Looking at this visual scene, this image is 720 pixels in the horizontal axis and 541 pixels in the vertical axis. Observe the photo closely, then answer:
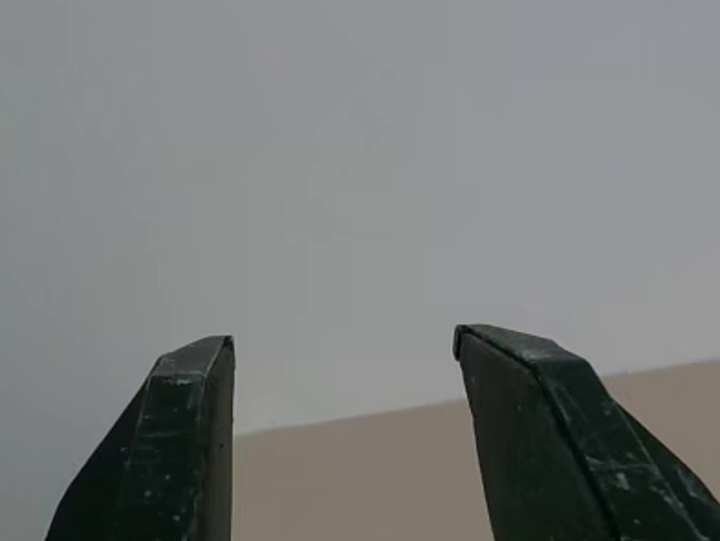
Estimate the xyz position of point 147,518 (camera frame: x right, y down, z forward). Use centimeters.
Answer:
(-1.8, 2.1, 6.0)

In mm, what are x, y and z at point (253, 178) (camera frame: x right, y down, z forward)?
(-92, -79, 615)

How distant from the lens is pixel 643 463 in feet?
0.223

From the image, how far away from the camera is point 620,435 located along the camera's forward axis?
7.0 cm

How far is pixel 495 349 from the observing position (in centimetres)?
9.0

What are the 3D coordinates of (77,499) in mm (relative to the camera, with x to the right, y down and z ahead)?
(-25, 21, 62)

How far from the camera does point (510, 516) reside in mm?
84

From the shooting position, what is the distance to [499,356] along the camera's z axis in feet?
0.289

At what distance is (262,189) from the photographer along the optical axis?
2.020 ft

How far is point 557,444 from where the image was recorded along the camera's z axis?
71 mm

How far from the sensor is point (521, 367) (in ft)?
0.268

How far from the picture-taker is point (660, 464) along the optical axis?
6.8cm
